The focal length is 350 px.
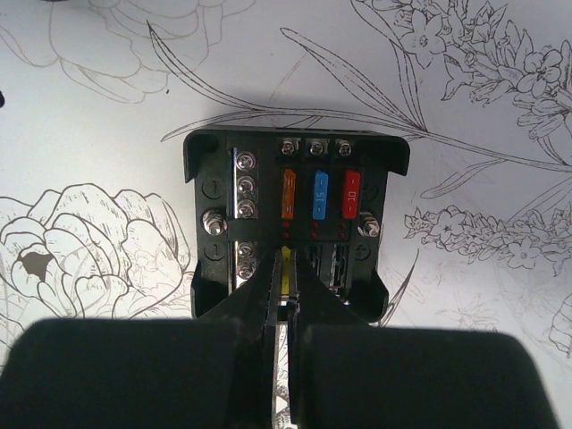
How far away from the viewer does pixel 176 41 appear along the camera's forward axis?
14.9 centimetres

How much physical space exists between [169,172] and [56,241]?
2.62 inches

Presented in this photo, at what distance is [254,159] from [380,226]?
6.5 centimetres

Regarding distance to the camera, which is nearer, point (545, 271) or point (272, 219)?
point (272, 219)

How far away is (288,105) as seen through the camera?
16.1 centimetres

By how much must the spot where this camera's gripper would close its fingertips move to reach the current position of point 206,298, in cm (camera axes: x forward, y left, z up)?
(1.3, 3.2, -2.0)

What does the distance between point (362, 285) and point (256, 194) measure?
0.068m

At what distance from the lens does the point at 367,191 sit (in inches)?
6.01

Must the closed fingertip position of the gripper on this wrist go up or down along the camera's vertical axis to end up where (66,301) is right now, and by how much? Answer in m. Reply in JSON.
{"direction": "down", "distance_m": 0.026}

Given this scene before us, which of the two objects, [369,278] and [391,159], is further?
[369,278]

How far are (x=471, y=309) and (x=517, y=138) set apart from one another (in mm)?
100

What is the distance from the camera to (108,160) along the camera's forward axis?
16.1 cm

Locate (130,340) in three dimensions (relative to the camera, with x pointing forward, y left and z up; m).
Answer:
(0.033, 0.015, -0.012)

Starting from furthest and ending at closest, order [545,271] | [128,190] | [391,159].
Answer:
[545,271], [128,190], [391,159]

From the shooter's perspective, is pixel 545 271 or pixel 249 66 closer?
pixel 249 66

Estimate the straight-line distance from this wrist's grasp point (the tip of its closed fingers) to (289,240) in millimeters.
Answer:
10

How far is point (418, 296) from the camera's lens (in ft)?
0.658

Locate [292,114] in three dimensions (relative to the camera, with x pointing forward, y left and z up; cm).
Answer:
(16.3, -0.2, 4.7)

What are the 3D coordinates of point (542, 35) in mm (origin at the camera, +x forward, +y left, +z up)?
(162, -118, 84)

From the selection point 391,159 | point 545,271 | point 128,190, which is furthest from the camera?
point 545,271

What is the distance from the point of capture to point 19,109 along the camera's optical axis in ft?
0.496

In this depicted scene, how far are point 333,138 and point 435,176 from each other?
0.073 metres

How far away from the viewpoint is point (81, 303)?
0.182 m

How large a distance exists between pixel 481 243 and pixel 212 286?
5.78 inches

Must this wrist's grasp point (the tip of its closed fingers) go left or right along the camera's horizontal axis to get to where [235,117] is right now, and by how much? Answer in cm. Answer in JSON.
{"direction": "left", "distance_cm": 1.9}

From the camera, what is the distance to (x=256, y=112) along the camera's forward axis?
0.161 meters

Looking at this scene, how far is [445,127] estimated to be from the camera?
171mm
